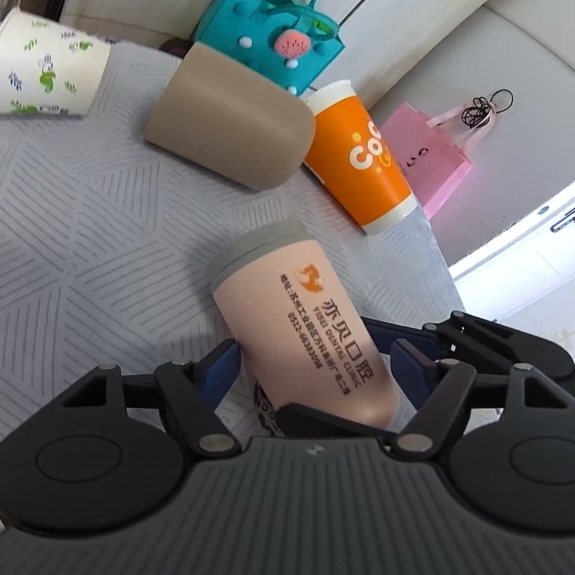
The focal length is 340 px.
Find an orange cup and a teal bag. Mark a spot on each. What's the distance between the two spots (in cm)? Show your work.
Orange cup: pixel (350, 159), depth ≈ 28.0 cm
Teal bag: pixel (282, 39), depth ≈ 55.7 cm
Gap in the image plane ≈ 36.8 cm
Depth gap = 55.7 − 28.0 = 27.7 cm
Distance = √(gap in the image plane² + depth gap²) = √(36.8² + 27.7²) = 46.1 cm
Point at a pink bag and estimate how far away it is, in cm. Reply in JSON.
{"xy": [433, 161], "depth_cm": 86.4}
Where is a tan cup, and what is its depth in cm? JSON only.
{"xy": [222, 116], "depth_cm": 18.5}
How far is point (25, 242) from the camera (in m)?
0.12
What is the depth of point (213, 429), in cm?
6.5
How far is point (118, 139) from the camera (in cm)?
18.8
